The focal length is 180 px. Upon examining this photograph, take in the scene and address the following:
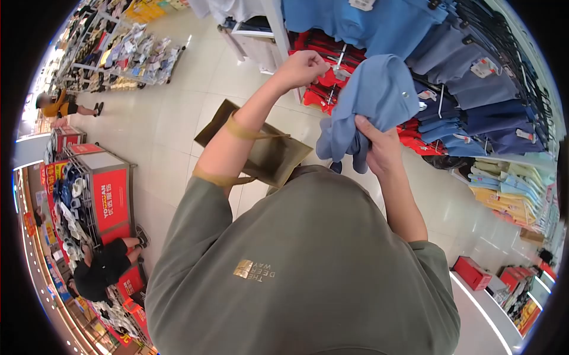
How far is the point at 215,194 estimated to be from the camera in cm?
26.4

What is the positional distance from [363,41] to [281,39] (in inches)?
9.44

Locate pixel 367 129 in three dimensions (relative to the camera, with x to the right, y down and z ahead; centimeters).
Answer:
(11.4, -8.2, 26.0)

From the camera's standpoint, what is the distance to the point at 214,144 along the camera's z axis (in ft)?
0.94

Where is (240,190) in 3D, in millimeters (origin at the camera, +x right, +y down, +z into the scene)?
(-463, 73, 1521)

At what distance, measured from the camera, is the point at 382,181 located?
12.02 inches

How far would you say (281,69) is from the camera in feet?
0.95

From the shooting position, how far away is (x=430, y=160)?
4.093ft

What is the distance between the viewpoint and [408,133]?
36.34 inches

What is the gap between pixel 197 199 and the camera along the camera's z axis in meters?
0.24

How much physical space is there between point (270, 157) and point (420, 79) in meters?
0.66

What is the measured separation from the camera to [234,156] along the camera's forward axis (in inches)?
12.21

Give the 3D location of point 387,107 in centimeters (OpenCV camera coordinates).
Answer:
(14.7, -11.8, 24.2)

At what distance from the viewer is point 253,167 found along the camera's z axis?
0.70 meters
